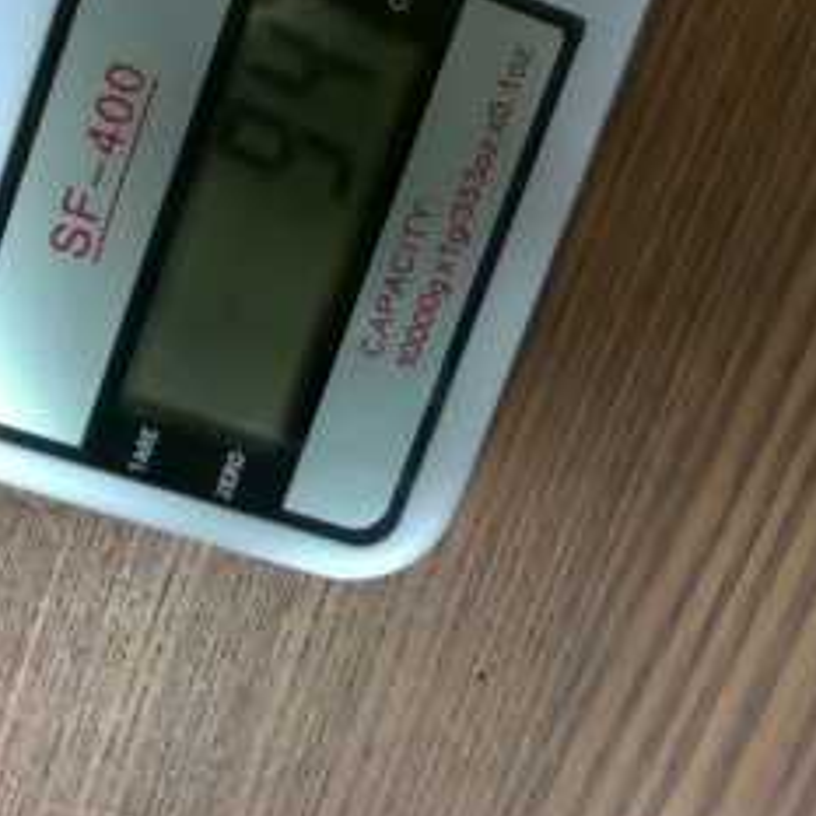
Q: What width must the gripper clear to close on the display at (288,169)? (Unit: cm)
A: 2.1
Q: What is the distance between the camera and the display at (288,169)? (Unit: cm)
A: 12.9
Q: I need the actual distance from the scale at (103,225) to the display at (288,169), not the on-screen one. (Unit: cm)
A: 2.2
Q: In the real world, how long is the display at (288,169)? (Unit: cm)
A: 5.0
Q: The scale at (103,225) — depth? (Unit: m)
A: 0.127
